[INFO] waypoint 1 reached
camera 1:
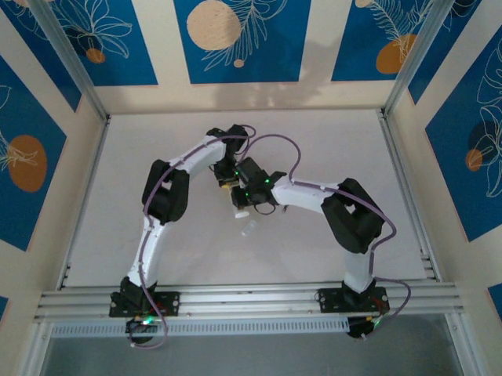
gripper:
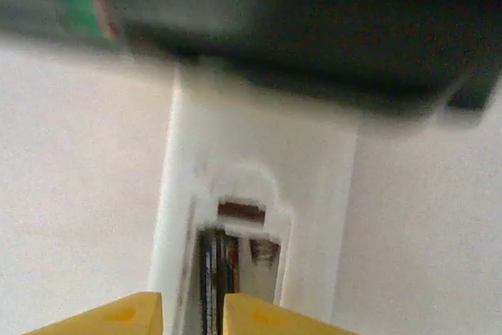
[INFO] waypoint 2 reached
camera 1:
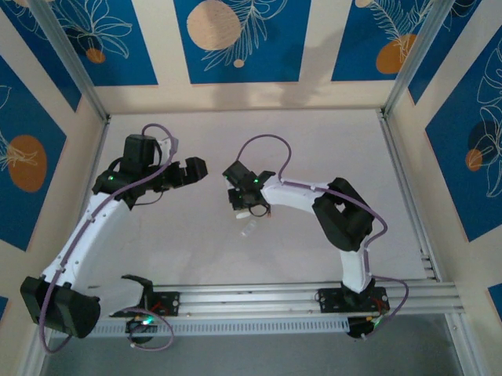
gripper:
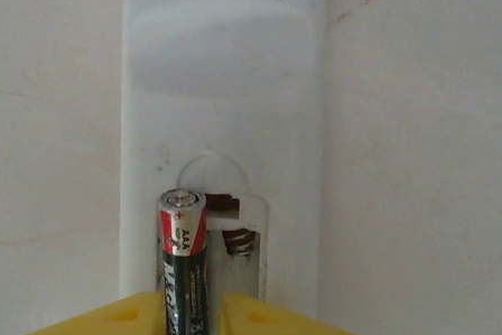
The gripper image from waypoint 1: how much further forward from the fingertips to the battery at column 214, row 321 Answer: 1.2 cm
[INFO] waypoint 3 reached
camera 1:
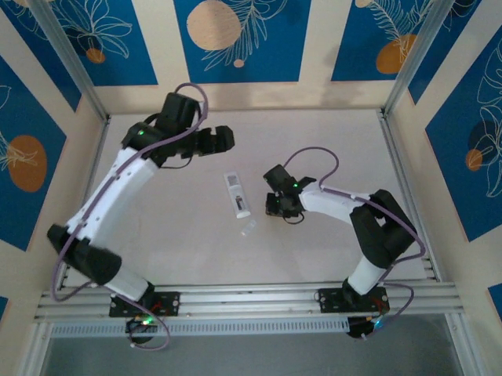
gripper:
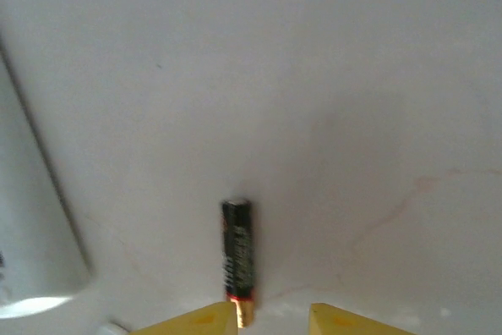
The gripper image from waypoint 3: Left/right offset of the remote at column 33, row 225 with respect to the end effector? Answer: 8.5 cm to the left
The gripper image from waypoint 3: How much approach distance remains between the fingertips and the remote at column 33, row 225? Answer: 3.0 cm
